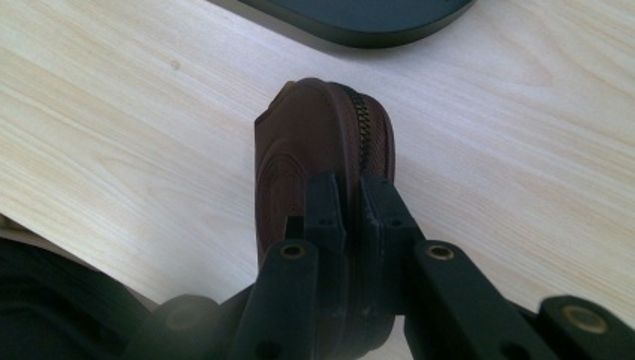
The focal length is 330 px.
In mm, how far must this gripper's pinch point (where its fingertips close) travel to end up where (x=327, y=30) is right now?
106

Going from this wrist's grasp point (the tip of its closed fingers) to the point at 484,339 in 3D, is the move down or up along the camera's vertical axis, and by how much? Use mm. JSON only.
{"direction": "down", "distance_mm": 17}

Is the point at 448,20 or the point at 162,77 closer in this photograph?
the point at 448,20

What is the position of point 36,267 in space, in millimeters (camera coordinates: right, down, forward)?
(-253, 79, 292)

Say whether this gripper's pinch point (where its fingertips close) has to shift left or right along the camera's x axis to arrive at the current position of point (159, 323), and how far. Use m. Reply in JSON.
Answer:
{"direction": "left", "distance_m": 0.036}

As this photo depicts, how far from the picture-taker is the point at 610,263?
0.19m

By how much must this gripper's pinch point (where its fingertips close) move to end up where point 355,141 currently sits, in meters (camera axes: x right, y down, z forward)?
(0.005, -0.020, 0.004)

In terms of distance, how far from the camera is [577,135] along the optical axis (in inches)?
7.18

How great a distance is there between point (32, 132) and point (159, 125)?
94mm

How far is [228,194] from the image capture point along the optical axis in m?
0.21

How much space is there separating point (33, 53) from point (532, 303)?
0.36 m

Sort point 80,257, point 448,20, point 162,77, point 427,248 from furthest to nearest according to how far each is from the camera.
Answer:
point 80,257, point 162,77, point 448,20, point 427,248

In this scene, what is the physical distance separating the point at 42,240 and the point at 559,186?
0.40m

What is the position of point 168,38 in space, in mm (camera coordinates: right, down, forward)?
(-93, -88, 203)

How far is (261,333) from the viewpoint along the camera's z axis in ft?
0.17

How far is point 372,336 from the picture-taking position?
110 mm

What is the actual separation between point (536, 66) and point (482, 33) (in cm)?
3.5

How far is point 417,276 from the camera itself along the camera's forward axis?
0.227 ft

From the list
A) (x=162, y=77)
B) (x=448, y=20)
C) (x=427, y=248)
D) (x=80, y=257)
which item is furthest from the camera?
(x=80, y=257)

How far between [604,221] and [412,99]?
0.13 meters

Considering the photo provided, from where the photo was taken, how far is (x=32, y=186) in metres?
0.23

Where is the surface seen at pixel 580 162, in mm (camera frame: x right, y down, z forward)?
(150, -10, 184)

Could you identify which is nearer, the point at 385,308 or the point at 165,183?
the point at 385,308

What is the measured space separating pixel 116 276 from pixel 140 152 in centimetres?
9.0

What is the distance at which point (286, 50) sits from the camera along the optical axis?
0.641 ft

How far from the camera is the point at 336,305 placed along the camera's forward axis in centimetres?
8.1

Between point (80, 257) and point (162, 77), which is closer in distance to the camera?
point (162, 77)
